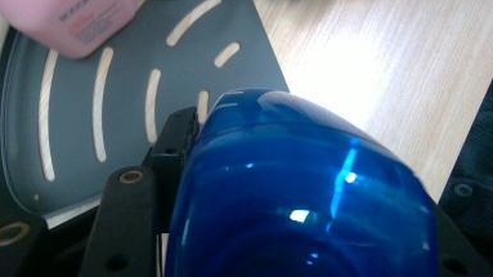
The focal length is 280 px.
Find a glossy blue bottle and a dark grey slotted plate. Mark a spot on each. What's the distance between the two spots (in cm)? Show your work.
Glossy blue bottle: at (303, 204), depth ≈ 6.1 cm
Dark grey slotted plate: at (231, 23), depth ≈ 22.0 cm
Difference across the image ≈ 9.6 cm
Depth difference = 22.0 − 6.1 = 15.9 cm
Total distance = √(difference across the image² + depth difference²) = √(9.6² + 15.9²) = 18.6 cm
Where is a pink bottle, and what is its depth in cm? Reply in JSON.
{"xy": [67, 5], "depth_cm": 14.7}
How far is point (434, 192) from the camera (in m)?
0.219
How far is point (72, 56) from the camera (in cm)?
19.4
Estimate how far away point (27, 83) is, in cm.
21.0
